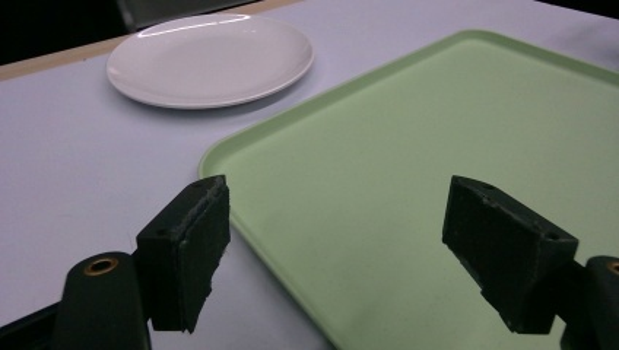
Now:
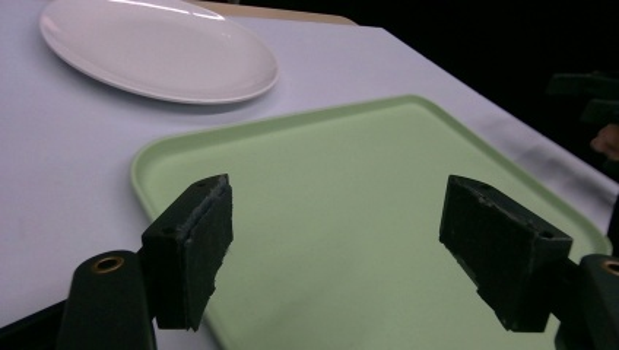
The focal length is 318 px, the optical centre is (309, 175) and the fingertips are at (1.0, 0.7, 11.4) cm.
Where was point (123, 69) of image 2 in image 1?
[177, 90]
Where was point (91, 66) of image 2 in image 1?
[151, 96]
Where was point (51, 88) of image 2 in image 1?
[127, 122]
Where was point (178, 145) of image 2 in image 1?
[235, 144]
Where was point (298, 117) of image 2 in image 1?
[342, 88]
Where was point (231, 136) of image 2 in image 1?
[280, 124]
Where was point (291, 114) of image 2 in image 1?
[334, 87]
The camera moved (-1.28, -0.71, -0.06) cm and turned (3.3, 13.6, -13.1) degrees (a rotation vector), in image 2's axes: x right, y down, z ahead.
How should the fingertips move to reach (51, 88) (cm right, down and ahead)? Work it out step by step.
In image 1: (127, 122)
Lens distortion: small
With the camera's turn undone = (127, 122) rotated by (-3.3, -13.6, 13.1) degrees = (32, 77)
Parallax in x = 32 − 51 = -19 px
Pixels from centre = 32 − 309 = -277 px
Depth = (focal length × move right − pixels from centre × move ahead) / parallax = (318 × (-1.28) − (-277) × (-0.06)) / (-19) = (-407.04 − 16.62) / (-19) = -423.66 / (-19) = 22.3 cm
Right of the camera ≈ -18.3 cm
Down from the camera ≈ -6.2 cm
Offset = (right, down, depth) − fingertips = (-18.3, -6.2, 22.3) − (1.0, 0.7, 11.4) = (-19.3, -6.9, 10.9) cm
Is that point where the fingertips would close? no
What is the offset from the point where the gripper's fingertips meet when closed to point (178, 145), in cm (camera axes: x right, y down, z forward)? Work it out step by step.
In image 1: (235, 144)
Lens distortion: small
With the camera's turn undone = (235, 144) rotated by (-3.3, -13.6, 13.1) degrees = (158, 134)
Parallax in x = 158 − 178 = -20 px
Pixels from centre = 158 − 309 = -151 px
Depth = (focal length × move right − pixels from centre × move ahead) / parallax = (318 × (-1.28) − (-151) × (-0.06)) / (-20) = (-407.04 − 9.06) / (-20) = -416.1 / (-20) = 20.8 cm
Right of the camera = (x − centre x) × depth / focal length = (178 − 309) × 20.8 / 318 = -8.6 cm
Down from the camera = (y − centre y) × depth / focal length = (145 − 175) × 20.8 / 318 = -2.0 cm
Offset = (right, down, depth) − fingertips = (-8.6, -2.0, 20.8) − (1.0, 0.7, 11.4) = (-9.6, -2.7, 9.4) cm
Is that point where the fingertips would close? no
